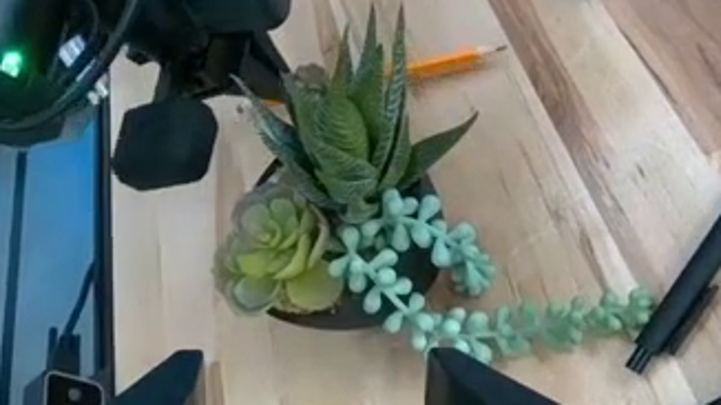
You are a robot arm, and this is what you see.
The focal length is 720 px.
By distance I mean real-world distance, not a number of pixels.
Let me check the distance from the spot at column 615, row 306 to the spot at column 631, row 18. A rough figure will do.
14 centimetres
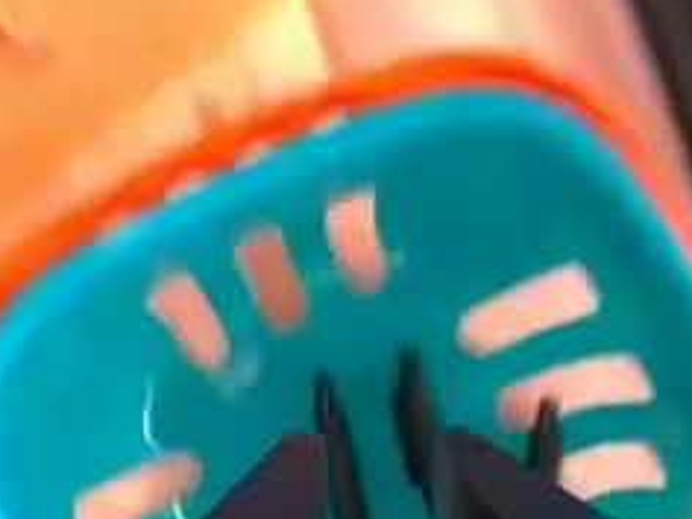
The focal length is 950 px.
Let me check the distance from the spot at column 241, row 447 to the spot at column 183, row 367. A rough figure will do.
3 centimetres
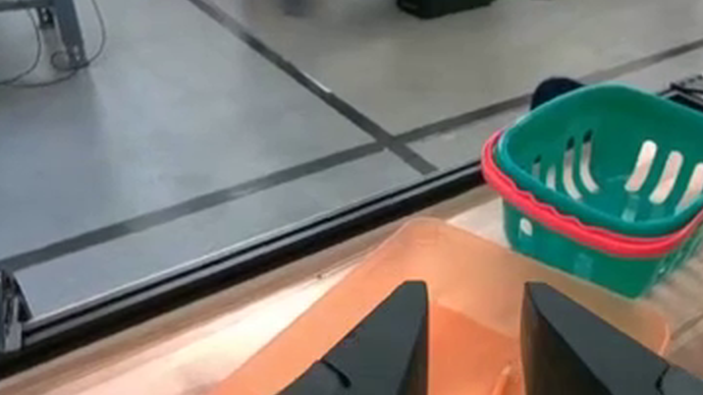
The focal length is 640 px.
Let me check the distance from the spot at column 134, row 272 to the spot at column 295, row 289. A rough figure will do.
149 centimetres
